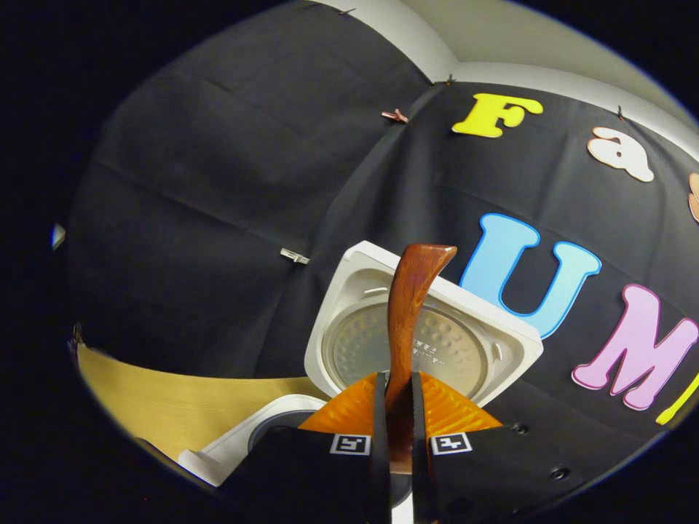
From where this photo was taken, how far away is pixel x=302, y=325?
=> 37.9 in.
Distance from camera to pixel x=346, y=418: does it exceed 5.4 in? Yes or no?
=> No.
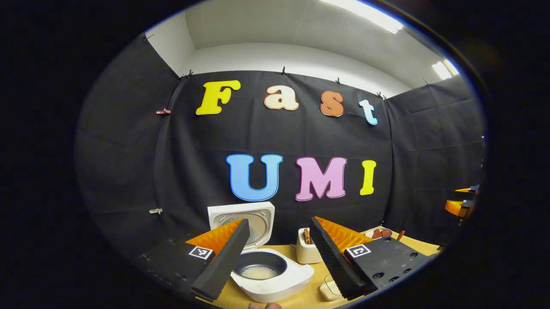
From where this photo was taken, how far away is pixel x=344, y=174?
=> 33.9 in.
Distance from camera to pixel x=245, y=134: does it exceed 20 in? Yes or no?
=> Yes.
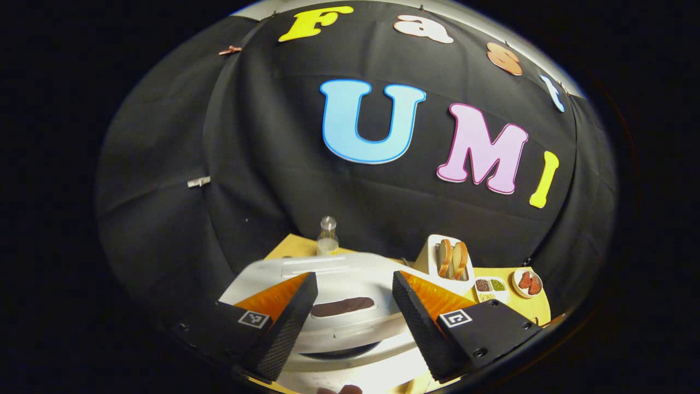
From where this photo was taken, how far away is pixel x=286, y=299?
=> 3.9 in.
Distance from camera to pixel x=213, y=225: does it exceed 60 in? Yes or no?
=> No.
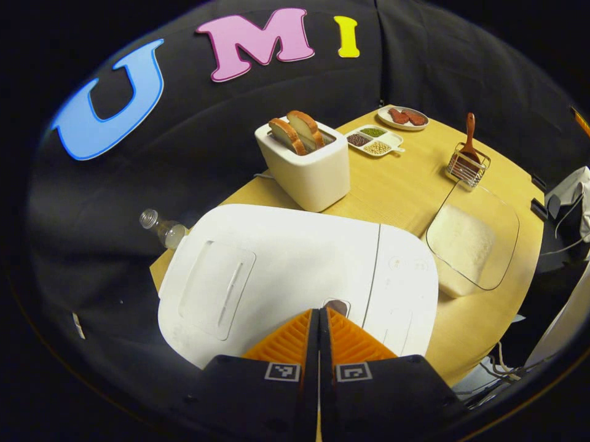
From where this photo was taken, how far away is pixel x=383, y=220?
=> 14.1 in.
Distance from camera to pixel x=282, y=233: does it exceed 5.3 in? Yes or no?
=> Yes.
